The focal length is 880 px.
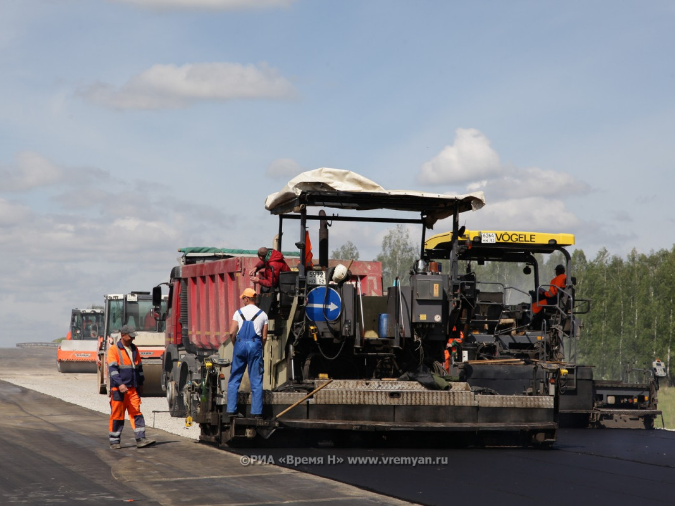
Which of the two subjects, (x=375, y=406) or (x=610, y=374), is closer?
(x=375, y=406)

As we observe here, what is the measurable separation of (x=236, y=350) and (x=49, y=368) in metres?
31.6

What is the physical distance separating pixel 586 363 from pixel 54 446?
4377 cm

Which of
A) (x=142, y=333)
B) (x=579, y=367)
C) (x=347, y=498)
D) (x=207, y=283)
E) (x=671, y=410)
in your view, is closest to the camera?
(x=347, y=498)

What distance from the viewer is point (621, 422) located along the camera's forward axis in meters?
13.6

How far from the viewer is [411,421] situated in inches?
394

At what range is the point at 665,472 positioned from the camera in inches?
346

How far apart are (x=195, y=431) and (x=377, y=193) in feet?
15.8

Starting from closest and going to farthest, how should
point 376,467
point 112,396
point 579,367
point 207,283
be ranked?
point 376,467 < point 112,396 < point 579,367 < point 207,283

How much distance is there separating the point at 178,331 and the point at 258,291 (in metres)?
6.36

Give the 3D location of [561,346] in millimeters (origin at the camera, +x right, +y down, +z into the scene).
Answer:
(3480, 1450, 13693)

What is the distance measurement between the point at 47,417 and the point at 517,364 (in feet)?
26.3

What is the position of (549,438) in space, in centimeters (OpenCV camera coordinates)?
(250, 218, 1040)

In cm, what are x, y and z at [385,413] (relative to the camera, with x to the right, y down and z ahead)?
(54, 181, 995)

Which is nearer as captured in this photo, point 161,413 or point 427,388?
point 427,388

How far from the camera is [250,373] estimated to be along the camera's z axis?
990 cm

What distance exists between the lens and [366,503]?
7.02 m

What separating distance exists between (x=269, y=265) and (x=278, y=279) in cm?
22

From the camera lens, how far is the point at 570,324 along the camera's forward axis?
1354 cm

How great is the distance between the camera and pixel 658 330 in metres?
50.6

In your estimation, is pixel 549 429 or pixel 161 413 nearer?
pixel 549 429

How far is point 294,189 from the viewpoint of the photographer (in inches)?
406

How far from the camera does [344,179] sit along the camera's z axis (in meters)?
10.4
